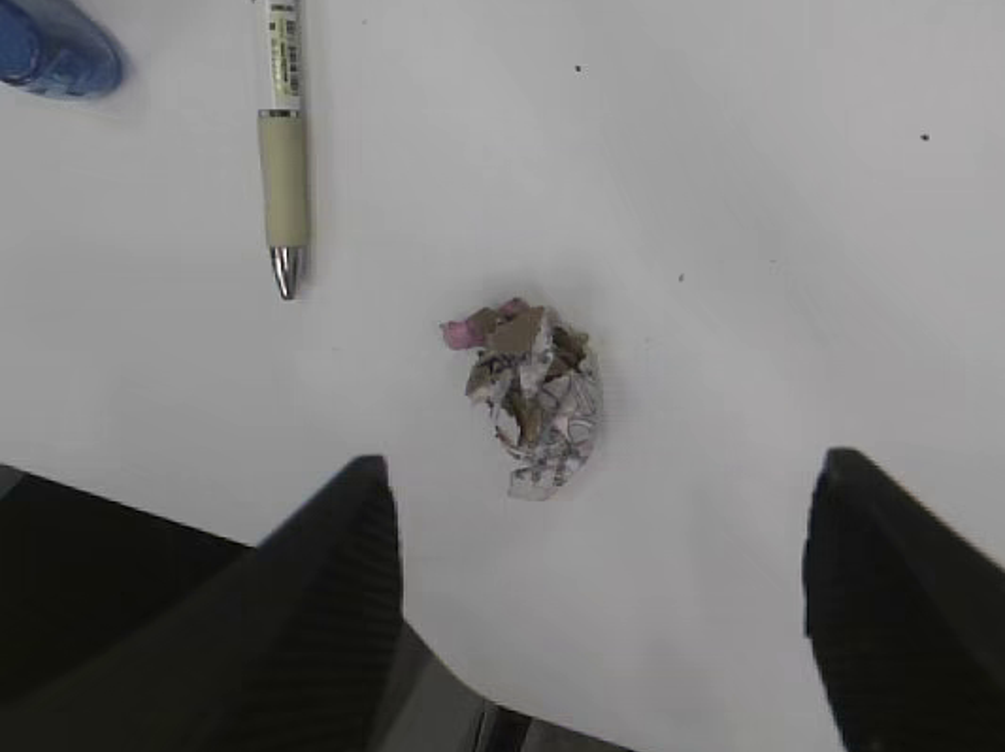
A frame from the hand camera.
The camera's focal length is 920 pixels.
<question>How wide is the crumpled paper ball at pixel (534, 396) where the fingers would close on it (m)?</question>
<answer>about 0.035m</answer>
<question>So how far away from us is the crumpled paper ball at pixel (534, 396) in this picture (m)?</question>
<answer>about 0.267m</answer>
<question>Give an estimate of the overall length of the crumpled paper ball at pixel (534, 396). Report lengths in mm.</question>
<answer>about 54mm</answer>
